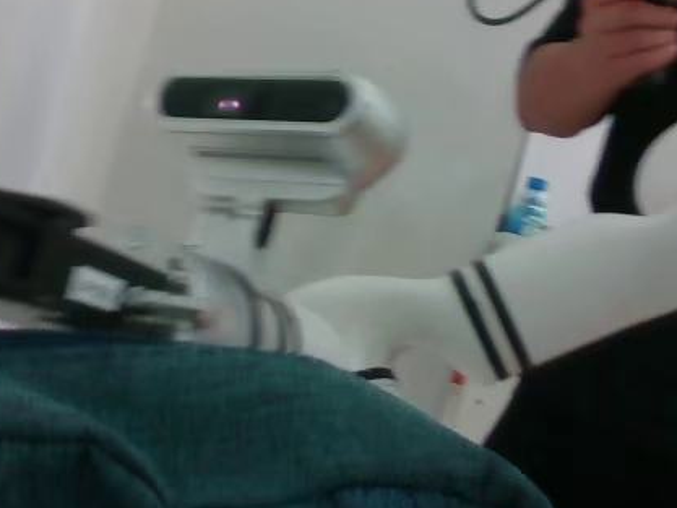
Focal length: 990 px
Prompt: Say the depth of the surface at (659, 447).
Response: 0.89 metres

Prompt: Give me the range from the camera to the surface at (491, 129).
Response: 1.65 metres

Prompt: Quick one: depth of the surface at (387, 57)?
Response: 1.57 metres

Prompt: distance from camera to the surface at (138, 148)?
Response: 1.45 metres

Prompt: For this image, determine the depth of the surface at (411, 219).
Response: 1.62 metres

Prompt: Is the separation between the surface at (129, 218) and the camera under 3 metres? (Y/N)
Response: Y

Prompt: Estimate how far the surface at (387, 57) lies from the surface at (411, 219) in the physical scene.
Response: 0.27 metres

